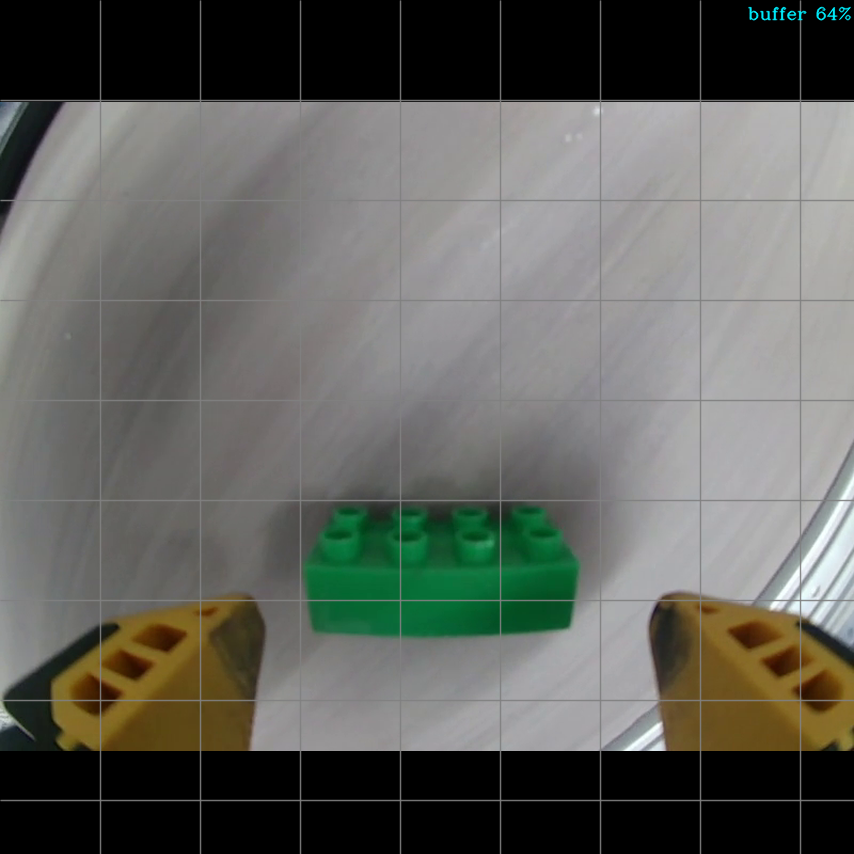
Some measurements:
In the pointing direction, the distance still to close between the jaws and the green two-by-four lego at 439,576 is 0.8cm.
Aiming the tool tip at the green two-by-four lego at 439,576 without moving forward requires 0.4cm left and 1.0cm up.
